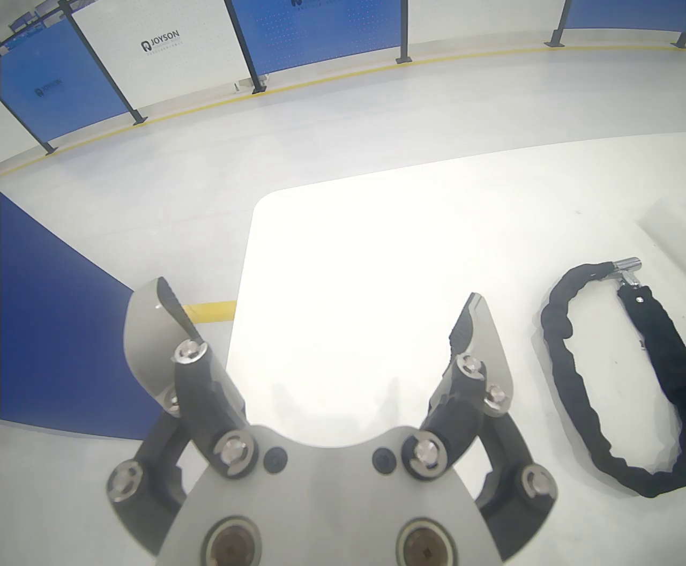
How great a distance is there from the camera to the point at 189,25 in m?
2.153

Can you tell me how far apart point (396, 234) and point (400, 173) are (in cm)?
15.0

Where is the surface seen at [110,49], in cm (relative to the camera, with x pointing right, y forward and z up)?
(-218.7, 221.7, 229.1)

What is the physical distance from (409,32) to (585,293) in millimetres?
3187

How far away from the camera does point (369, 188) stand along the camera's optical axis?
1.511ft

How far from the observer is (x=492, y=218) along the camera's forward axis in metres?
0.382

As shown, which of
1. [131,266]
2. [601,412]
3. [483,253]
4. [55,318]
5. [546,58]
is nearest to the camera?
[601,412]

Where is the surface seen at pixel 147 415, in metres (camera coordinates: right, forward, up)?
(-0.601, 0.793, -0.428)

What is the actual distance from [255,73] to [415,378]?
341.6 centimetres

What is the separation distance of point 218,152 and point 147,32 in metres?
1.527

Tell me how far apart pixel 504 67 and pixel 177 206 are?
9.679 ft

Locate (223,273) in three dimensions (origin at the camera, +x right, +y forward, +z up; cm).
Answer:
(-57.3, 132.3, 5.1)

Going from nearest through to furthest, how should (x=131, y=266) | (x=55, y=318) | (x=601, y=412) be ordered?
(x=601, y=412)
(x=55, y=318)
(x=131, y=266)

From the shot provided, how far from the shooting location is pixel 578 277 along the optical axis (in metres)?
0.283

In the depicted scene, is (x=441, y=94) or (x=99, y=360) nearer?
(x=99, y=360)

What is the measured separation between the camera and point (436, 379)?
27.0 cm

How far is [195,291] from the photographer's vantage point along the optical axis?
1.286m

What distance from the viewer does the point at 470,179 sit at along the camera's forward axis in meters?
0.435

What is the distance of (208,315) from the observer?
119.5 centimetres

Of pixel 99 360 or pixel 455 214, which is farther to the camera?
pixel 99 360

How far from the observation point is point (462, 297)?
0.319 m

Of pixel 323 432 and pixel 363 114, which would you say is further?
pixel 363 114

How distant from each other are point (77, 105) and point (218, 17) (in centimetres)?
202.9
